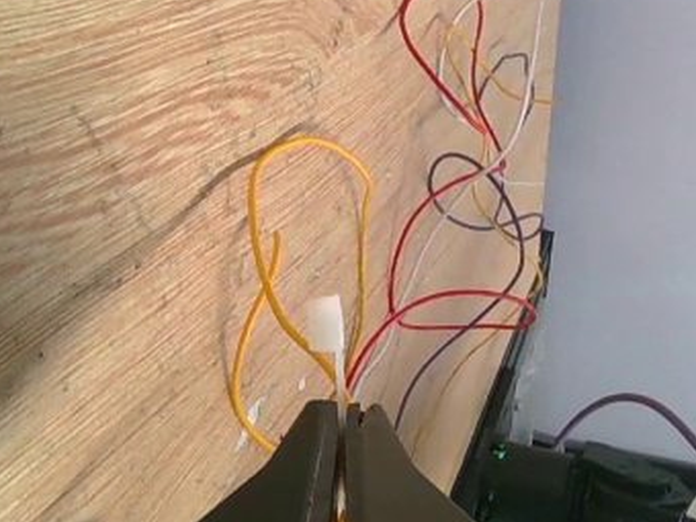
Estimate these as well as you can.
**Question:** Relative to the camera, is point (x=248, y=199) nearer than point (x=414, y=303)?
**Answer:** Yes

**Question:** the camera and point (x=496, y=437) more than 28 cm apart?
**Answer:** Yes

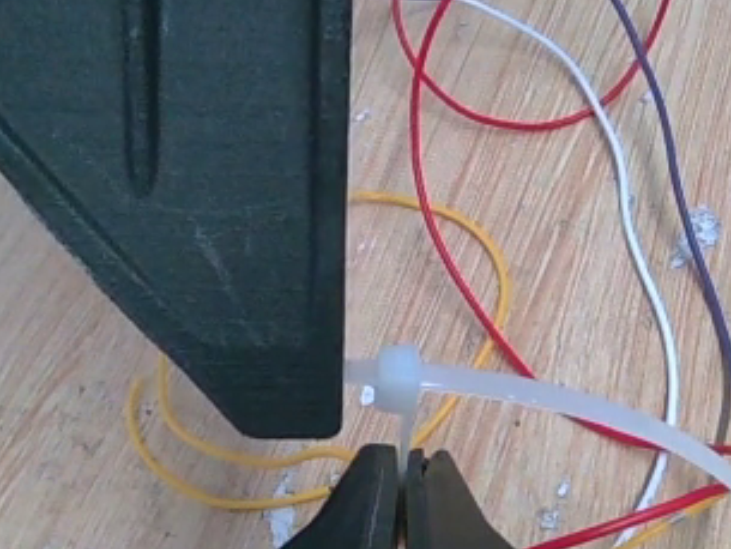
**Question:** Relative to the camera, is point (x=77, y=214) nearer than point (x=94, y=375)?
**Answer:** Yes

**Question:** the camera and point (x=406, y=145) more than 20 cm apart?
**Answer:** Yes

